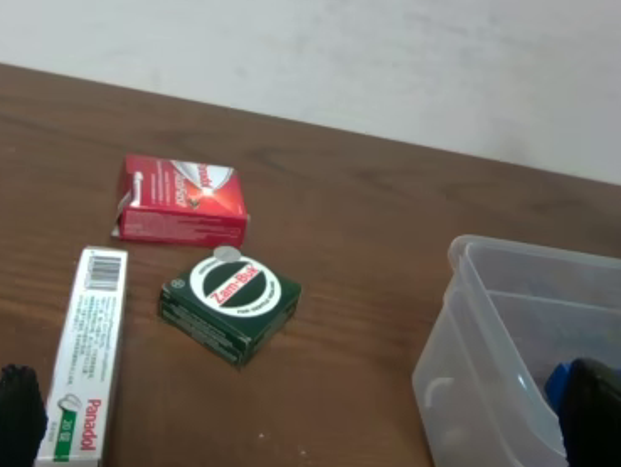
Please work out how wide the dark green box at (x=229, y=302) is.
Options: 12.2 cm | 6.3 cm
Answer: 6.3 cm
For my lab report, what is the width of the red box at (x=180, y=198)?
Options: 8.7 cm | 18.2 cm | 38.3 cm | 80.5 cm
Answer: 8.7 cm
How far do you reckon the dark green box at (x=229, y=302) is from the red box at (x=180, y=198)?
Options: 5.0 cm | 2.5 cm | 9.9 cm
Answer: 9.9 cm
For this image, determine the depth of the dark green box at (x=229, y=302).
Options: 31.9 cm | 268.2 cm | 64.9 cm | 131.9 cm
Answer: 31.9 cm
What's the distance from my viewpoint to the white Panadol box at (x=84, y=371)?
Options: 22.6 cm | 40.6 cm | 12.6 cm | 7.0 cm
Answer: 22.6 cm
